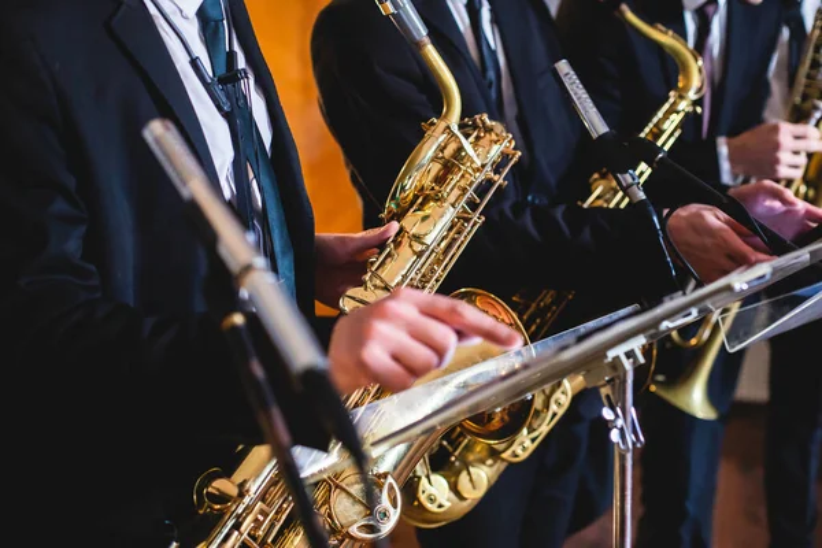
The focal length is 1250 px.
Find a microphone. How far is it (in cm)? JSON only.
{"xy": [255, 284], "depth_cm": 95.4}
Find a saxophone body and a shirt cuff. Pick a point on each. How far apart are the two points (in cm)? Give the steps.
Saxophone body: at (808, 113), depth ≈ 206.8 cm
Shirt cuff: at (725, 165), depth ≈ 194.3 cm
Gap across the image ≈ 19.6 cm
Depth gap = 206.8 - 194.3 = 12.5 cm
Distance = √(gap across the image² + depth gap²) = √(19.6² + 12.5²) = 23.2 cm
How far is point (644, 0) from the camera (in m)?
1.984
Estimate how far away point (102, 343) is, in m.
1.173
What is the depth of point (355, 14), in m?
1.670
